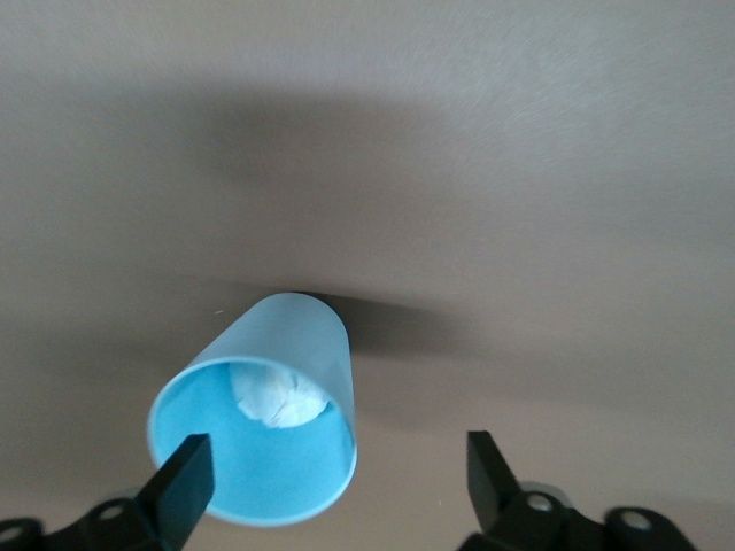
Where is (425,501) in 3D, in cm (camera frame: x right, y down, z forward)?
(3.3, 13.5, 26.6)

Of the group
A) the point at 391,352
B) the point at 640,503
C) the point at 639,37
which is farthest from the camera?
the point at 640,503

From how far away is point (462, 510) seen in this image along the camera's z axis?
26.7 cm

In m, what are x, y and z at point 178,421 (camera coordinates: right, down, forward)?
(-0.077, 0.058, 0.177)

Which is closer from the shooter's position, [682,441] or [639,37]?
[639,37]

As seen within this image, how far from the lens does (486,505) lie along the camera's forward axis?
12.4cm

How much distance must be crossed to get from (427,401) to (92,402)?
7.45 inches

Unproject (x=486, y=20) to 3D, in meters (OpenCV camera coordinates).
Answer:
(0.046, -0.101, 0.173)

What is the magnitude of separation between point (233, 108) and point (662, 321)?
8.83 inches

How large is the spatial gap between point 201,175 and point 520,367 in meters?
0.18

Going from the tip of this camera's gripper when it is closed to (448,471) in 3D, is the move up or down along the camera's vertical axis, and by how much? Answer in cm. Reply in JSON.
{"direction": "down", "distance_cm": 5.3}

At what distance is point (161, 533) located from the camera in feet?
0.36

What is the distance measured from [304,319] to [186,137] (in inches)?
3.77

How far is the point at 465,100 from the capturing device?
0.18m

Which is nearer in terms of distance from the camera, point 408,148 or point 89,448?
point 408,148

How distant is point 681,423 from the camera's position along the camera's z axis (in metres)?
0.24

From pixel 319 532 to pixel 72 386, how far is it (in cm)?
17.1

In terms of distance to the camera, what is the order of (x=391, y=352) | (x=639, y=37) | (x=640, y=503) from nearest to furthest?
(x=639, y=37)
(x=391, y=352)
(x=640, y=503)

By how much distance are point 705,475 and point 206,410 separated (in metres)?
0.27

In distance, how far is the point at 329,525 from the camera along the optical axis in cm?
27.7

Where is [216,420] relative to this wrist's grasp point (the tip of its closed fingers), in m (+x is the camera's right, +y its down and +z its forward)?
(-0.058, 0.005, 0.034)

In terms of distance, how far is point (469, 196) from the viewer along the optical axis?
199 millimetres

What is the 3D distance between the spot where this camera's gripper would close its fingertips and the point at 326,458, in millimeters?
31

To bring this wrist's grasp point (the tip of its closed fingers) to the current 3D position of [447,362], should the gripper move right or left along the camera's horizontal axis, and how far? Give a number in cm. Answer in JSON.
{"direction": "right", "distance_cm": 5.1}

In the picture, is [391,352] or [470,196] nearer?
[470,196]

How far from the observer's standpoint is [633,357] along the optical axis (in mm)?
224

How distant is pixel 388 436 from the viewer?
0.817 feet
